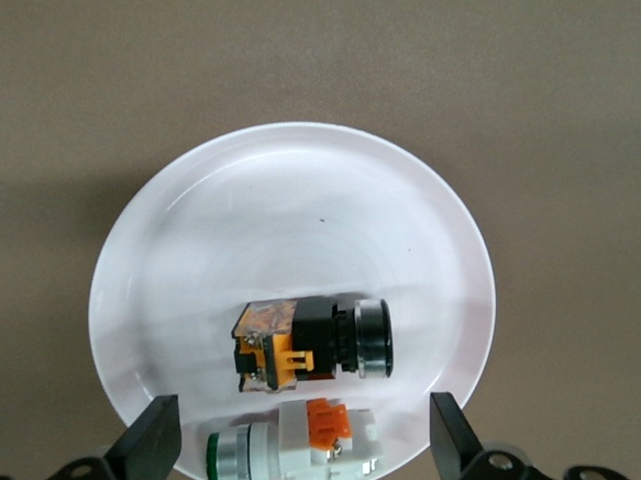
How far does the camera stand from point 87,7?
0.574 ft

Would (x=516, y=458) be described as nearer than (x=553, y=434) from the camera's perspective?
Yes

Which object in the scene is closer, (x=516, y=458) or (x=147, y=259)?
(x=516, y=458)

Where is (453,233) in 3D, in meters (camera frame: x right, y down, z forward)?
(0.064, -0.003, 0.202)

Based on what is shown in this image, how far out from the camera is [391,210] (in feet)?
0.664

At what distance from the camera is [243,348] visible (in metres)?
0.180

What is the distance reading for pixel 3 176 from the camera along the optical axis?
18.6 cm

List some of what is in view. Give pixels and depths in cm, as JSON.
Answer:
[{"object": "orange switch", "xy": [308, 344], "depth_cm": 17.6}, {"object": "pink plate", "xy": [286, 212], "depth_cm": 19.9}, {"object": "white-and-green component", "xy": [290, 448], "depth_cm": 19.1}]

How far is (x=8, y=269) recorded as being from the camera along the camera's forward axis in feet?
0.639

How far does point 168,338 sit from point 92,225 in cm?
6.3

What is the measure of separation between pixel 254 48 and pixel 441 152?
9.7 cm

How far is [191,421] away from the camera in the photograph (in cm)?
21.4

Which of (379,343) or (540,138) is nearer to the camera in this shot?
(379,343)

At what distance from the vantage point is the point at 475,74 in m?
0.195

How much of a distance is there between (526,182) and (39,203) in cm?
22.8

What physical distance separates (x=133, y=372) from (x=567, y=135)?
240 millimetres

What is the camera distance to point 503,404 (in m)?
0.237

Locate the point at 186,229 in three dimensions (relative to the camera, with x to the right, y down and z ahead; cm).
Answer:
(-6.1, -0.5, 19.5)
